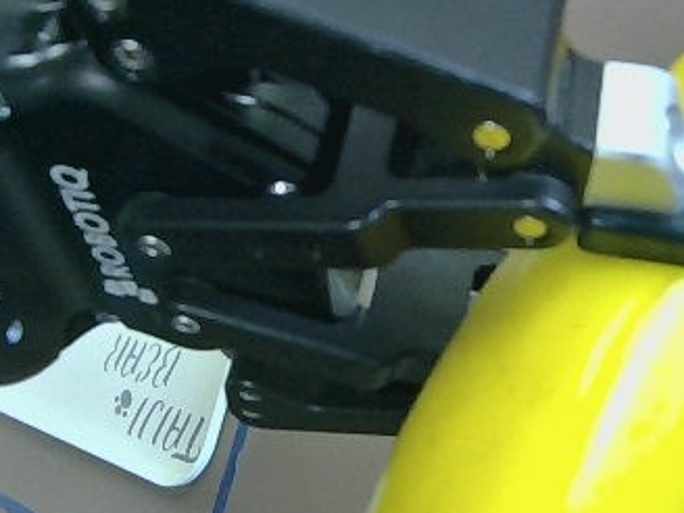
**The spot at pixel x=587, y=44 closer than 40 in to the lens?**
yes

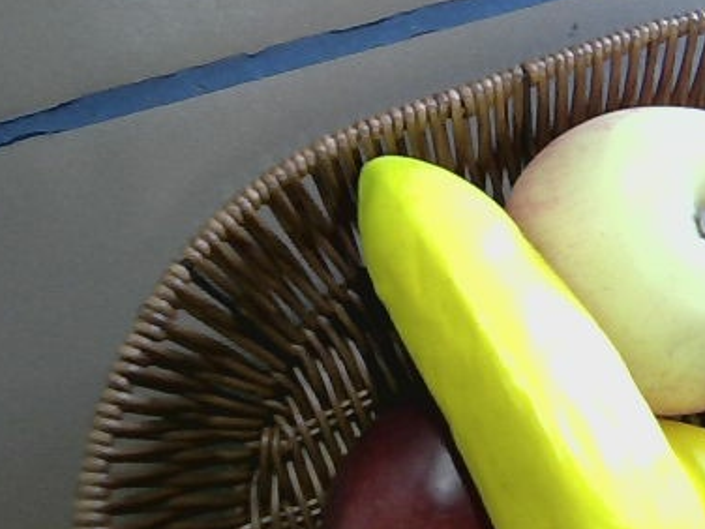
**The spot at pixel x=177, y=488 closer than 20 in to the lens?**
yes

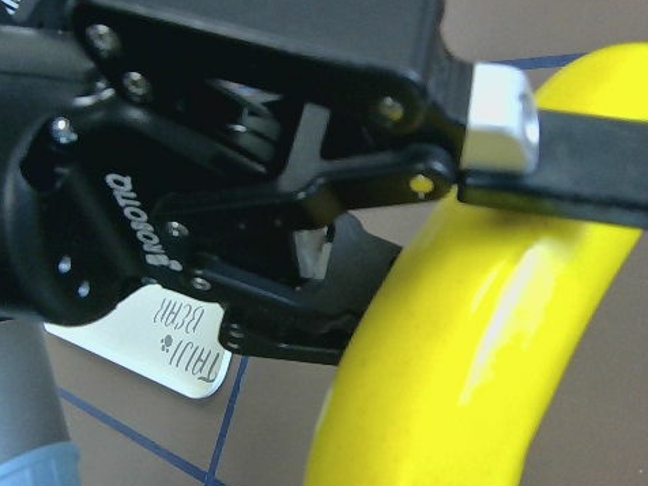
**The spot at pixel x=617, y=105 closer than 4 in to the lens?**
no

